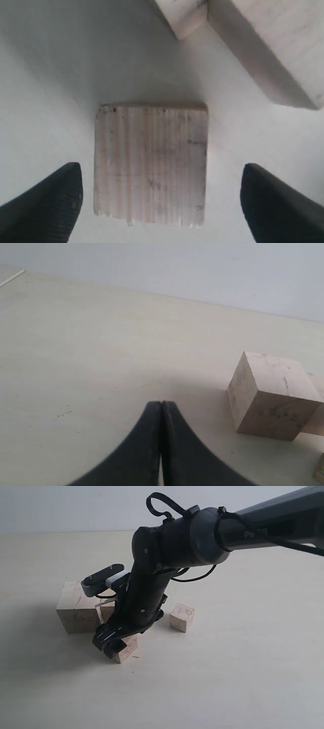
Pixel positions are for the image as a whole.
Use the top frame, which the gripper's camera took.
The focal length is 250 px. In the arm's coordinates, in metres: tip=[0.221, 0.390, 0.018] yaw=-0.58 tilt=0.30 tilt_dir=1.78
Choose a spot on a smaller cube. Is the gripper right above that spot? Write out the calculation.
Smaller cube: pixel (183, 15)
Spot straight below the gripper: (160, 177)
Gap right in the picture ~ 0.008 m
Gap up in the picture ~ 0.075 m
Picture right, in the arm's axes = (cos(yaw), sin(yaw)) = (cos(-0.58), sin(-0.58)) = (0.836, -0.548)
Picture up, in the arm's axes = (-sin(yaw), cos(yaw)) = (0.548, 0.836)
Move = gap right * picture right + gap up * picture up = 0.008 * (0.836, -0.548) + 0.075 * (0.548, 0.836) = (0.048, 0.058) m
Target = tip + move = (0.221, 0.390) + (0.048, 0.058) = (0.269, 0.448) m
Length of the move = sqrt(0.048**2 + 0.058**2) = 0.075 m
Lined up (within 0.02 m)? 0.075 >= 0.02, so no
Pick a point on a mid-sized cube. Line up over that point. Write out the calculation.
Mid-sized cube: pixel (150, 164)
Spot straight below the gripper: (160, 177)
Gap right in the picture ~ -0.001 m
Gap up in the picture ~ 0.011 m
Picture right, in the arm's axes = (cos(yaw), sin(yaw)) = (cos(-0.58), sin(-0.58)) = (0.836, -0.548)
Picture up, in the arm's axes = (-sin(yaw), cos(yaw)) = (0.548, 0.836)
Move = gap right * picture right + gap up * picture up = -0.001 * (0.836, -0.548) + 0.011 * (0.548, 0.836) = (0.005, 0.010) m
Target = tip + move = (0.221, 0.390) + (0.005, 0.010) = (0.226, 0.400) m
Length of the move = sqrt(0.005**2 + 0.010**2) = 0.011 m
Lined up before moving (within 0.02 m)? 0.011 < 0.02, so yes
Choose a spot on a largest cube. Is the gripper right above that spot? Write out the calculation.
Largest cube: pixel (273, 45)
Spot straight below the gripper: (160, 177)
Gap right in the picture ~ 0.041 m
Gap up in the picture ~ 0.059 m
Picture right, in the arm's axes = (cos(yaw), sin(yaw)) = (cos(-0.58), sin(-0.58)) = (0.836, -0.548)
Picture up, in the arm's axes = (-sin(yaw), cos(yaw)) = (0.548, 0.836)
Move = gap right * picture right + gap up * picture up = 0.041 * (0.836, -0.548) + 0.059 * (0.548, 0.836) = (0.067, 0.027) m
Target = tip + move = (0.221, 0.390) + (0.067, 0.027) = (0.288, 0.417) m
Length of the move = sqrt(0.067**2 + 0.027**2) = 0.072 m
Lined up (within 0.02 m)? 0.072 >= 0.02, so no
